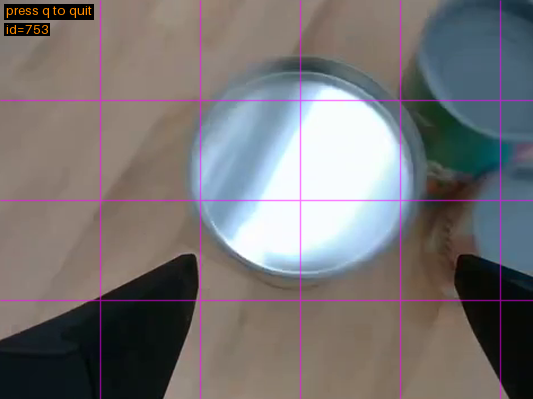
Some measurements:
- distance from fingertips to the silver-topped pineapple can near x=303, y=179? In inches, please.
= 1.1
